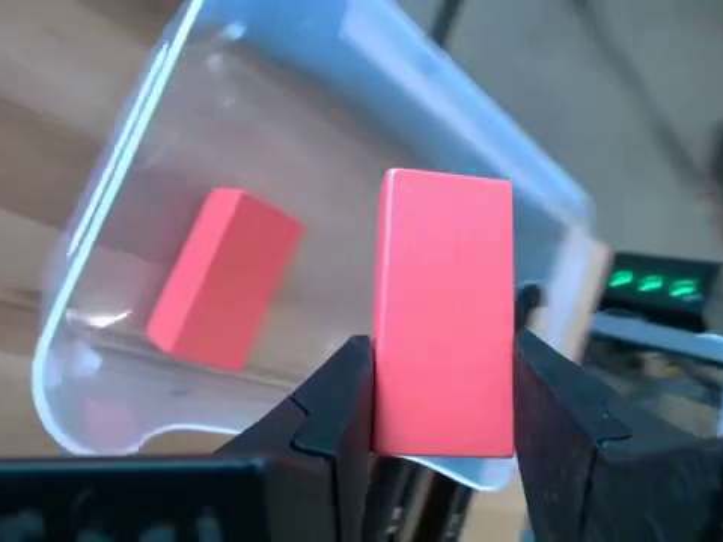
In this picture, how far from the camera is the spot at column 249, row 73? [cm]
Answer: 20.2 centimeters
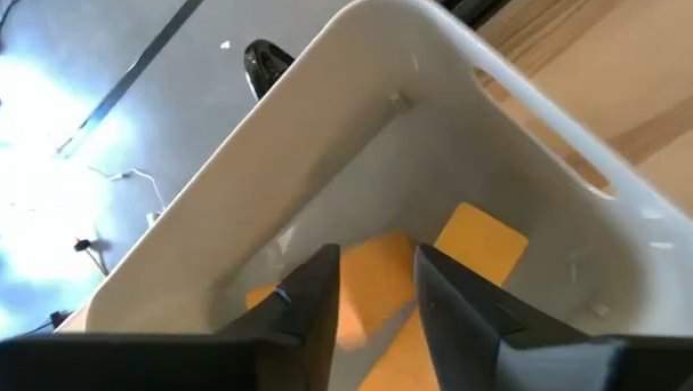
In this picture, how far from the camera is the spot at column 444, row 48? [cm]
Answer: 13.0 centimeters
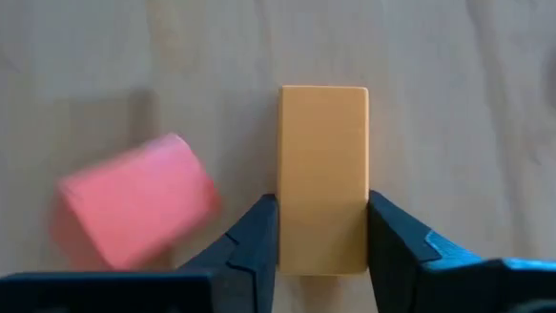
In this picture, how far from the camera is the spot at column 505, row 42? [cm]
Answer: 11.0 centimeters
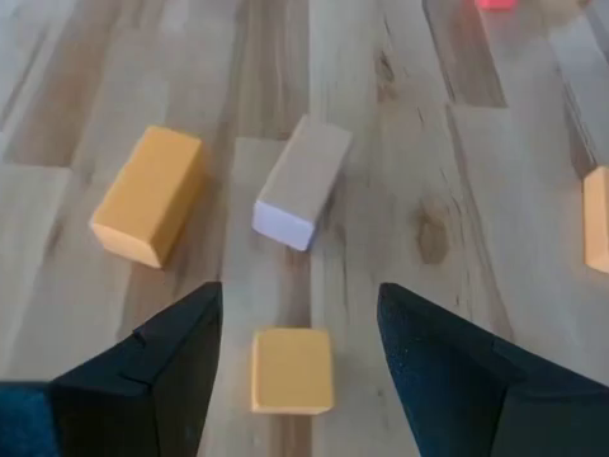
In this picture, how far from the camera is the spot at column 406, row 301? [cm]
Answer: 9.5 centimeters
